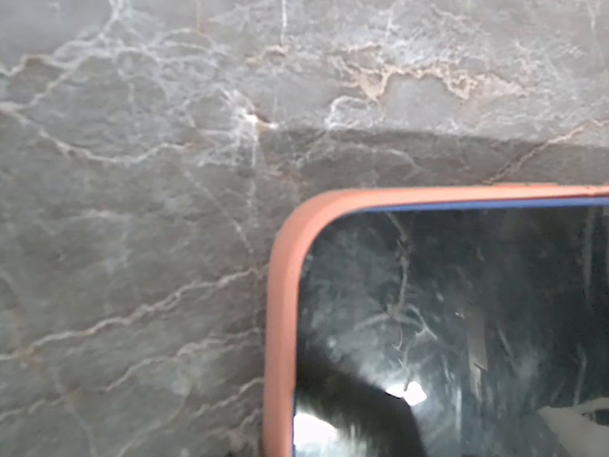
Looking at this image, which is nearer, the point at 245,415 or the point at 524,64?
the point at 245,415

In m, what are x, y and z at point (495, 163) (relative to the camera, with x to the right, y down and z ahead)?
(0.046, -0.015, 0.127)

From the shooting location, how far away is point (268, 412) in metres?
0.097

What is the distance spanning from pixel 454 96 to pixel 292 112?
4.0 centimetres

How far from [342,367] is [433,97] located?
2.31 inches

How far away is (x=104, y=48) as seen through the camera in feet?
0.308

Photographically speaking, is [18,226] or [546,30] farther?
[546,30]

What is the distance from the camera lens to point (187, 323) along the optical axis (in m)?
0.101

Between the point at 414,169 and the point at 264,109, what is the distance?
3.5 centimetres

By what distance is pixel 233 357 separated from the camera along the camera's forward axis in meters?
0.104

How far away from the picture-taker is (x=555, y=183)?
135 millimetres

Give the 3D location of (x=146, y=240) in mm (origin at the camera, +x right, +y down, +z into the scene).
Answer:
(-26, 1, 98)

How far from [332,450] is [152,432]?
0.030 m

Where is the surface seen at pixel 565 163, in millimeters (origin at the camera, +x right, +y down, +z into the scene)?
(67, -16, 136)

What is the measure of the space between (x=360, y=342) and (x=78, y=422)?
0.153 feet

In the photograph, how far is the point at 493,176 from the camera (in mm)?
127

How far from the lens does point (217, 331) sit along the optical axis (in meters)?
0.103

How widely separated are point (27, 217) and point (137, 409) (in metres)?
0.034

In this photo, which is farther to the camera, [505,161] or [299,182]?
[505,161]

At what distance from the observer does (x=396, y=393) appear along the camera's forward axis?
10.1cm

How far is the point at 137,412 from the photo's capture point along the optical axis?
98mm
